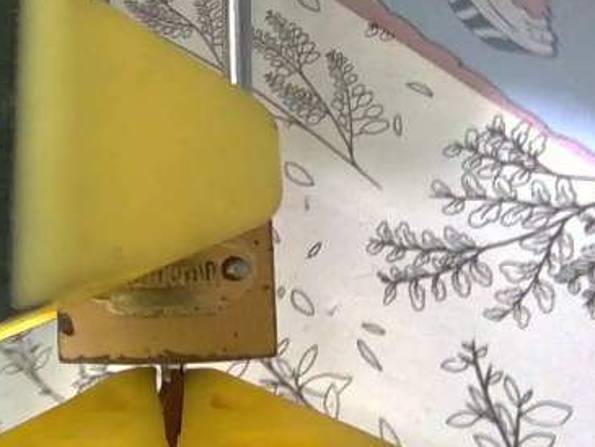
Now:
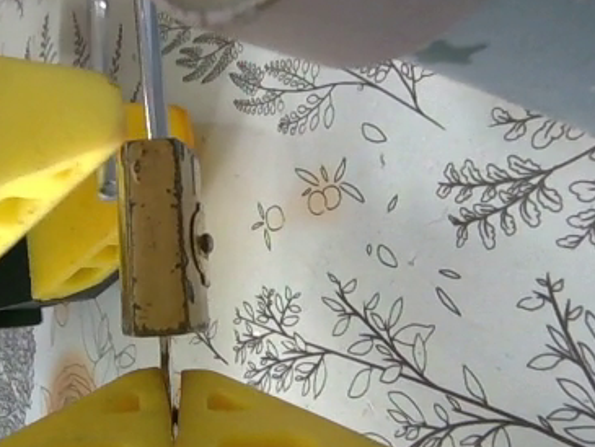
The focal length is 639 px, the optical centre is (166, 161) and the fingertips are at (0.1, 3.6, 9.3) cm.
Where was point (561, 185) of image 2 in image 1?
[492, 262]
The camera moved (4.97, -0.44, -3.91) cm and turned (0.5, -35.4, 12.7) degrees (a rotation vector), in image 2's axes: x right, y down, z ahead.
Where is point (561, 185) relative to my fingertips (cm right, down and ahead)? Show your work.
In image 1: (492, 262)
Lens distortion: small
Without the rotation = (492, 262) rotated by (-0.5, 35.4, -12.7) degrees = (1430, 148)
Parallax in x = 1430 - 561 = 869 px
Pixels from centre = 1430 - 166 = 1264 px
Depth = (focal length × move right - pixels from centre × move ahead) / parallax = (639 × 4.97 - 1264 × (-3.91)) / 869 = (3175.83 - (-4942.24)) / 869 = 8118.07 / 869 = 9.3 cm
Right of the camera = (x - centre x) × depth / focal length = (561 - 166) × 9.3 / 639 = 5.7 cm
Down from the camera = (y - centre y) × depth / focal length = (185 - 161) × 9.3 / 639 = 0.3 cm
From the fingertips = (right, down, depth) - fingertips = (5.7, 0.3, 9.3) - (0.1, 3.6, 9.3) = (5.6, -3.3, 0.0) cm
Is that point where the fingertips would close? no
